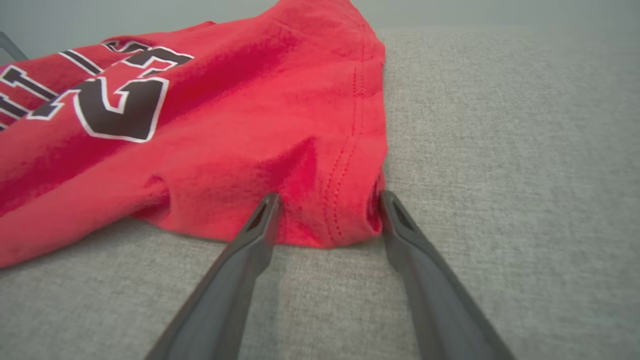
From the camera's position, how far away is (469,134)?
12.6 cm

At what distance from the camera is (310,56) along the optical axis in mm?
184

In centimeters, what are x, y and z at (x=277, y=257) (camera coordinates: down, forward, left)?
(3.1, 9.8, 1.6)

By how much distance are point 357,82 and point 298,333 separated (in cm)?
14.0

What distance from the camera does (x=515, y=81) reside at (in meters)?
0.153

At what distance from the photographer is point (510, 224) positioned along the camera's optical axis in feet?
0.308

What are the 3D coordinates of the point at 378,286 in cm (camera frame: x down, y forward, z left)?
(3.8, 8.6, -2.1)

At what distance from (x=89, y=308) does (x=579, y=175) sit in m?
0.214

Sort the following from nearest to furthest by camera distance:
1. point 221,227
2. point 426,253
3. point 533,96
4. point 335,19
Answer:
point 426,253, point 221,227, point 533,96, point 335,19

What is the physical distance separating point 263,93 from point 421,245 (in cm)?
13.7

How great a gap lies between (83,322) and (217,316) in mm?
80

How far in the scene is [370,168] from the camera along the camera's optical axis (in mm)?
97

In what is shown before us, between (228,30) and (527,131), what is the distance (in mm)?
226

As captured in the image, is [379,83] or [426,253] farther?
[379,83]

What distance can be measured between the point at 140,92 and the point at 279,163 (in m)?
0.111

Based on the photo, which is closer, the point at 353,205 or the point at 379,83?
the point at 353,205

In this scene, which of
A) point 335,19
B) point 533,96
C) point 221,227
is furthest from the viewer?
point 335,19

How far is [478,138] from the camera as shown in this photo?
0.123 metres

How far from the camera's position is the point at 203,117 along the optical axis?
0.153 meters

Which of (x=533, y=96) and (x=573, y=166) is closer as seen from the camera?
(x=573, y=166)

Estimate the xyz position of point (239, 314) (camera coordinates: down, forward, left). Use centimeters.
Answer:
(3.7, 6.6, 2.2)

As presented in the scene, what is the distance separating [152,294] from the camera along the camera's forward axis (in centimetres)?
9.5

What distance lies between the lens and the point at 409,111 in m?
0.143
